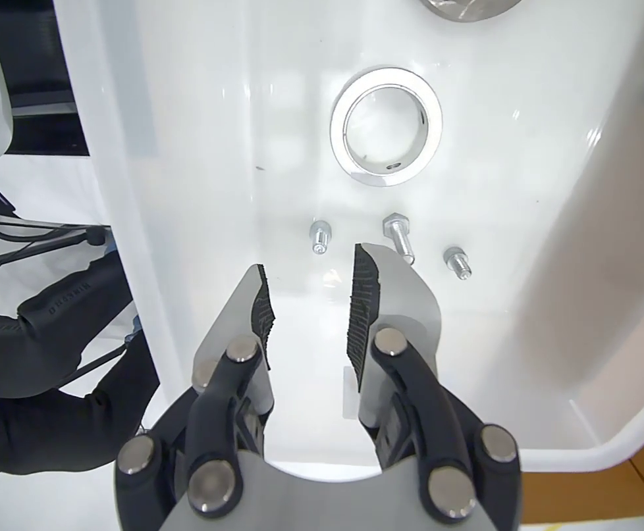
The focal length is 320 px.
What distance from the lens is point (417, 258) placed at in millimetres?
188

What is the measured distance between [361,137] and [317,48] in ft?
0.138

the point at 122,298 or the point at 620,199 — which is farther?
the point at 122,298

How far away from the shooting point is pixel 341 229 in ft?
0.596

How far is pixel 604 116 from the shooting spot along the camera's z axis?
5.42 inches

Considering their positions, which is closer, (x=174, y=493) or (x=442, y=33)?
(x=174, y=493)

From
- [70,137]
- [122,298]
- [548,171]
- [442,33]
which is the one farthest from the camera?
[122,298]

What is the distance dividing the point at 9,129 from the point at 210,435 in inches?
10.45

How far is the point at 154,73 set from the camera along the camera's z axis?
5.66 inches

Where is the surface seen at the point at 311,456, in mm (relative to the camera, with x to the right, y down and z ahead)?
(-6, 80, 130)

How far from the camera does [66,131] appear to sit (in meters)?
0.527

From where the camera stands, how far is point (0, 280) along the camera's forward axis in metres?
1.073

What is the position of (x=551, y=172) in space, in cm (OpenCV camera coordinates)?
(11.6, -4.8, 15.4)

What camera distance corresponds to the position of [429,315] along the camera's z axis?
0.096m

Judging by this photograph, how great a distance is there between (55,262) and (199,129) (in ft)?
3.785

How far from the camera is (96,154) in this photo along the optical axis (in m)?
0.069

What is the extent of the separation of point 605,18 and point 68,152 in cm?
63.9

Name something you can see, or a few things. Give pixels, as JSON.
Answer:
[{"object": "shiny ring", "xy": [387, 127]}]
